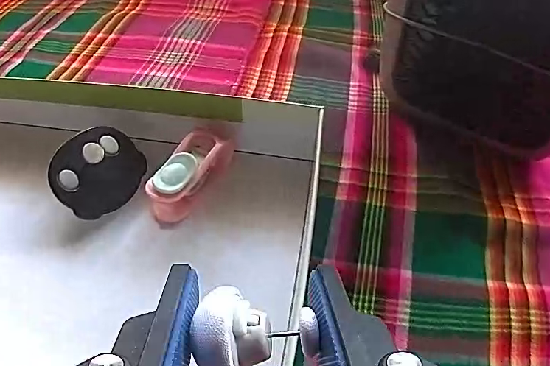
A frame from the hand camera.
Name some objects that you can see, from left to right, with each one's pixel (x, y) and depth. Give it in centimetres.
1. black round object: [105, 186], 19.9 cm
2. pink plastic clip: [208, 154], 20.7 cm

